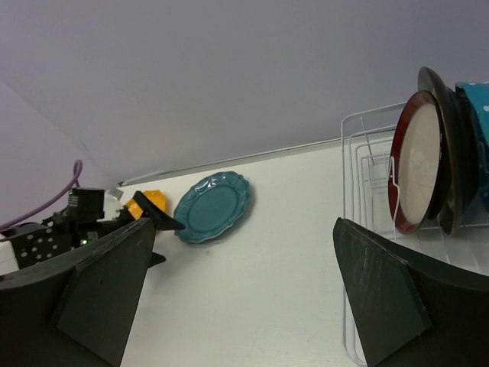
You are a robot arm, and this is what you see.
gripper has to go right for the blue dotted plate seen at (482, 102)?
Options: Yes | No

Yes

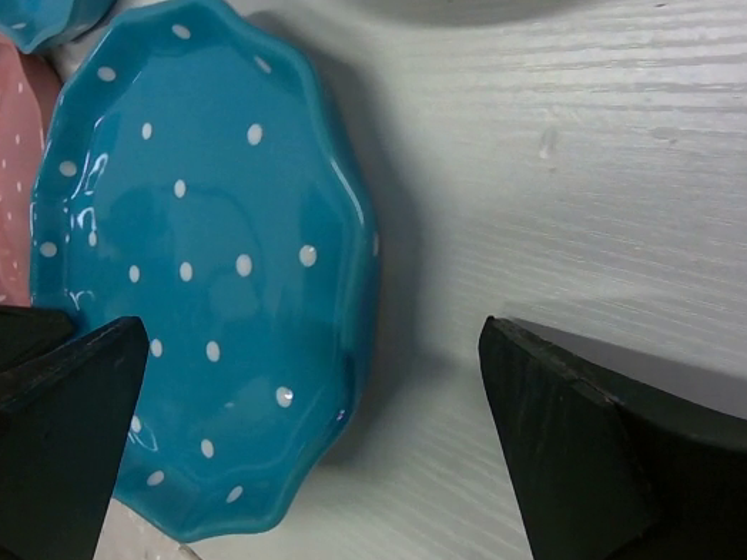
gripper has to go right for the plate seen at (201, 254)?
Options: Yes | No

No

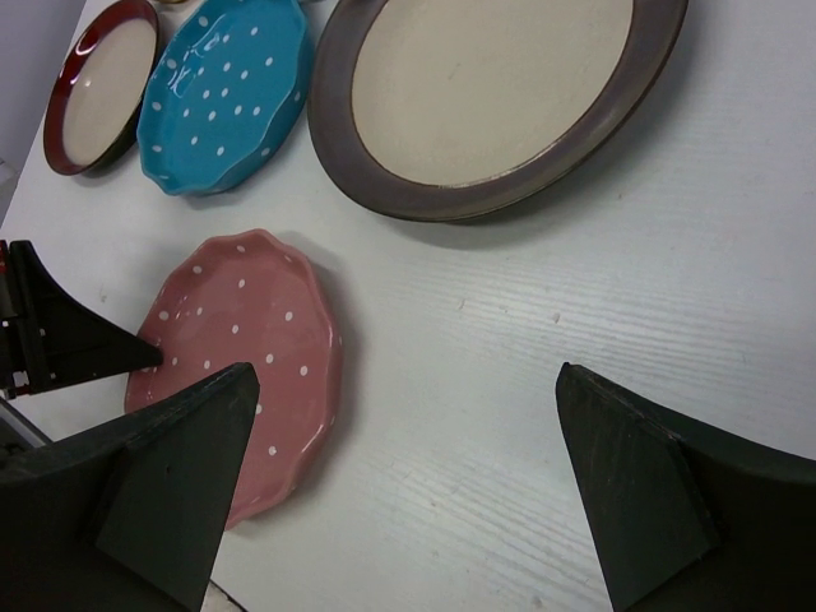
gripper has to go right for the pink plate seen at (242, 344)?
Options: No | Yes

No

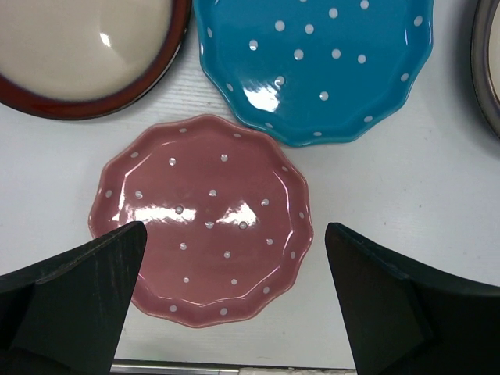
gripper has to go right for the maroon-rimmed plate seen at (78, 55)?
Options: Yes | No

No

